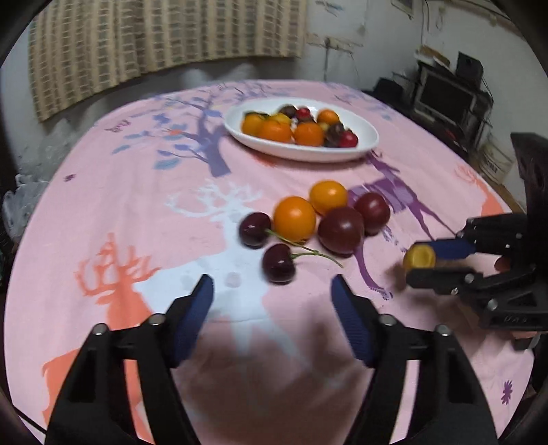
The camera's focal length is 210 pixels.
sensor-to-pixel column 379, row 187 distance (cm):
24
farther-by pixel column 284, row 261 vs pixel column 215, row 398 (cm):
5
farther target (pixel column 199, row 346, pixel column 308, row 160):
pixel column 308, row 160
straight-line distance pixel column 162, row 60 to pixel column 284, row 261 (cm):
94
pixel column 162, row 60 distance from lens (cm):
58
